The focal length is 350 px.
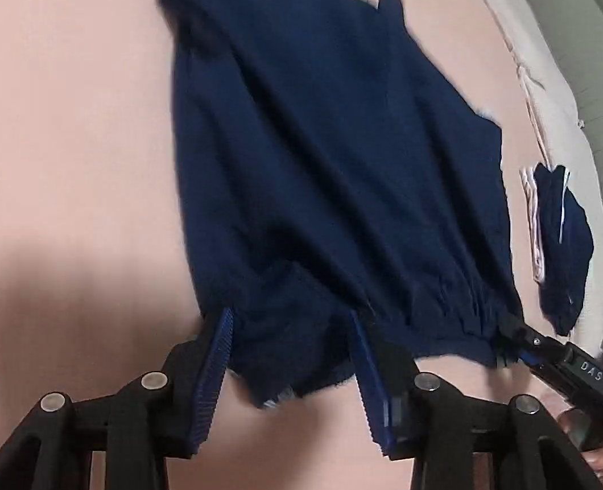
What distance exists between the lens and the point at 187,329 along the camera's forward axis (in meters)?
0.109

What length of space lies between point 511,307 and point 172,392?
0.227 metres

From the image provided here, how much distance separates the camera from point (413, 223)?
16.5 cm

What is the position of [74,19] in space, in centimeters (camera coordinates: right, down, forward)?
(-8.4, -8.2, 8.9)

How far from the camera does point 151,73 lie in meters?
0.110

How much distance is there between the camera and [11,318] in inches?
2.95

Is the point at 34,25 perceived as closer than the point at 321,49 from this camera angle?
Yes

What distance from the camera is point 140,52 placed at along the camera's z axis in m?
0.107

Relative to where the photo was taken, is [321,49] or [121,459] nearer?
[121,459]

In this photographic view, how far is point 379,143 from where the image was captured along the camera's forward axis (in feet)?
0.537

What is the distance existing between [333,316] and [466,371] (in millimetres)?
121

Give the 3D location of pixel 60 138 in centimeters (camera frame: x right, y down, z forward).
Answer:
(-7.7, -3.2, 8.8)

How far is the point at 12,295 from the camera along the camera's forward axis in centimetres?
7.6

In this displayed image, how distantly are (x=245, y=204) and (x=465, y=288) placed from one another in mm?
135

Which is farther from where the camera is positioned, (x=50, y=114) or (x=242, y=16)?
(x=242, y=16)

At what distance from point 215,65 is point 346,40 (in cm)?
7.9

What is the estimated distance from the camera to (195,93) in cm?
11.7
